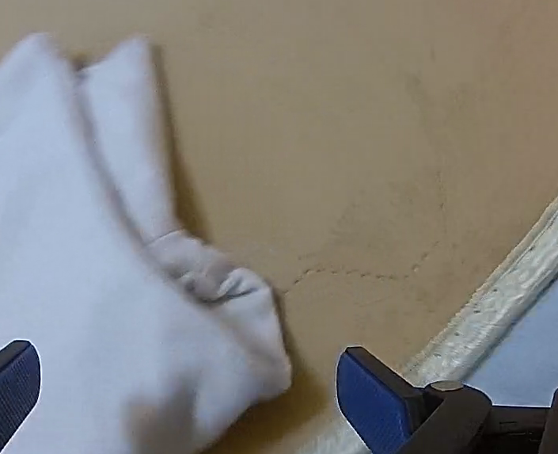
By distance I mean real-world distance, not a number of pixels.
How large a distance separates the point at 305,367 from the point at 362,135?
0.085 m

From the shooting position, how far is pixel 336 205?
0.679 feet

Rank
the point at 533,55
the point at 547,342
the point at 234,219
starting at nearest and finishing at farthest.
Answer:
the point at 547,342
the point at 533,55
the point at 234,219

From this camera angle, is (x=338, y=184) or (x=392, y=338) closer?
(x=392, y=338)

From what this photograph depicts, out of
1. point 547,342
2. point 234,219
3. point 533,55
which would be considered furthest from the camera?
point 234,219

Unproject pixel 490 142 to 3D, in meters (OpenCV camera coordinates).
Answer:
(0.071, -0.028, 0.187)

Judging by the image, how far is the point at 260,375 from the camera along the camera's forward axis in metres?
0.178

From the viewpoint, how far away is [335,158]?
21.5cm

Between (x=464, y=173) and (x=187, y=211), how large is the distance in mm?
113

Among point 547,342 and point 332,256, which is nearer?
point 547,342

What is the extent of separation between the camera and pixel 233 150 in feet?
0.793

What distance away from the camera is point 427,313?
0.177 m

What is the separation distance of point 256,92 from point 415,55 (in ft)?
0.233

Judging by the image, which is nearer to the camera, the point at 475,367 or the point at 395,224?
the point at 475,367

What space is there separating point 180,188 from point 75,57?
153 millimetres

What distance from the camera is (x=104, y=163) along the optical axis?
255 millimetres

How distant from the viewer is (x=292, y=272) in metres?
0.206

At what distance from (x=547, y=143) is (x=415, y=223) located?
0.170 ft

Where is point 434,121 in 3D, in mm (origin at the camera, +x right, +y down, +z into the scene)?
(55, -36, 200)

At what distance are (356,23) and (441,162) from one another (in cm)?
7.8

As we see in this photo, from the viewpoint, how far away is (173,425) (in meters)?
0.181

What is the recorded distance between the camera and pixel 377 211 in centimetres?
19.8

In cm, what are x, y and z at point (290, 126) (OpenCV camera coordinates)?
(0.5, -4.0, 23.1)
